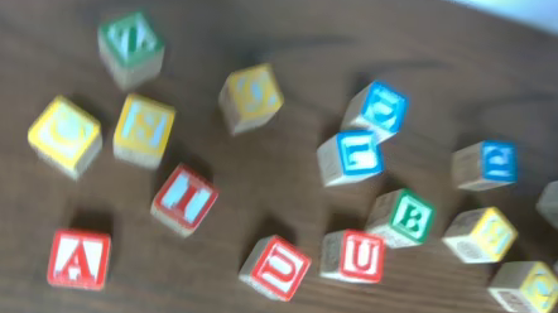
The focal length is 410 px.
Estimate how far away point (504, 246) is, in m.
0.298
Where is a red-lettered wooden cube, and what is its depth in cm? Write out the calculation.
Location: (275, 266)
Endpoints: (261, 292), (290, 244)
Apparent size = sqrt((290 - 261)**2 + (292 - 244)**2) = 56 px
Real size ~ 3.4 cm
Distance from the camera = focal length * real size / apparent size = 410 * 3.4 / 56 = 24.9 cm
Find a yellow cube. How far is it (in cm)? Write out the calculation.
Location: (65, 136)
Endpoints: (49, 161), (85, 112)
Apparent size = sqrt((85 - 49)**2 + (161 - 112)**2) = 61 px
Real size ~ 3.4 cm
Distance from the camera = focal length * real size / apparent size = 410 * 3.4 / 61 = 22.9 cm
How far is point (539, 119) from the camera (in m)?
0.365
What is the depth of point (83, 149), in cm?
23.2
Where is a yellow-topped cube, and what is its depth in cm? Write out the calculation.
Location: (250, 99)
Endpoints: (222, 107), (278, 87)
Apparent size = sqrt((278 - 222)**2 + (107 - 87)**2) = 59 px
Real size ~ 3.9 cm
Distance from the camera = focal length * real size / apparent size = 410 * 3.9 / 59 = 27.1 cm
